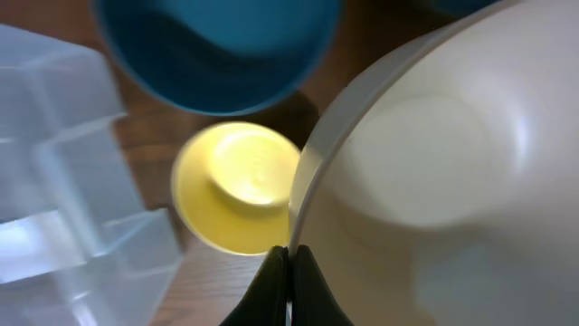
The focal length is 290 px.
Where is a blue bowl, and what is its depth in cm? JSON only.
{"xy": [222, 54], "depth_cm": 26.1}
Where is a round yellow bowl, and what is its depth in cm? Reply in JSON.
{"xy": [236, 163], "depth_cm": 28.9}
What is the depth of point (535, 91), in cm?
12.3
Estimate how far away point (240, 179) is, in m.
0.293
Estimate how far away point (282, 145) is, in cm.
27.4
